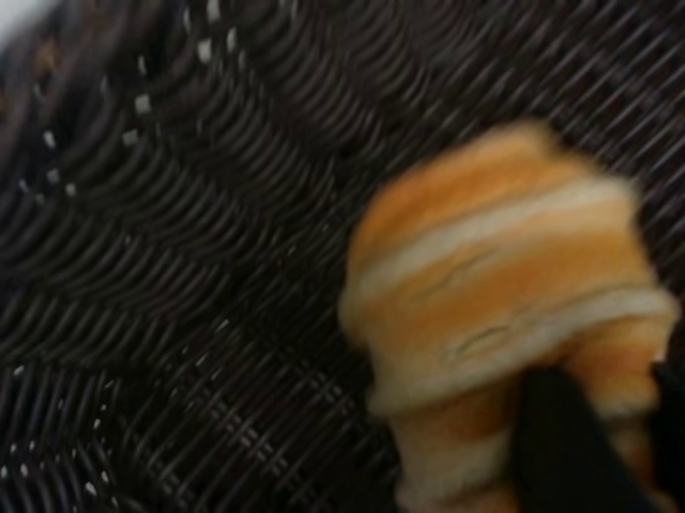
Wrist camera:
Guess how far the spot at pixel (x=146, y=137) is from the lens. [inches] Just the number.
8.8
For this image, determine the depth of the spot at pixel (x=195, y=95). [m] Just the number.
0.224
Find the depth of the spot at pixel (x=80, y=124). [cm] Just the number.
22.1
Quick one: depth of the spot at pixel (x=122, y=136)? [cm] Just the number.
22.3
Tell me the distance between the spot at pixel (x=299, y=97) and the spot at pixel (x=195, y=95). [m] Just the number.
0.037
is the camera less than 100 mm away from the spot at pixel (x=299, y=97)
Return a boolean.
false
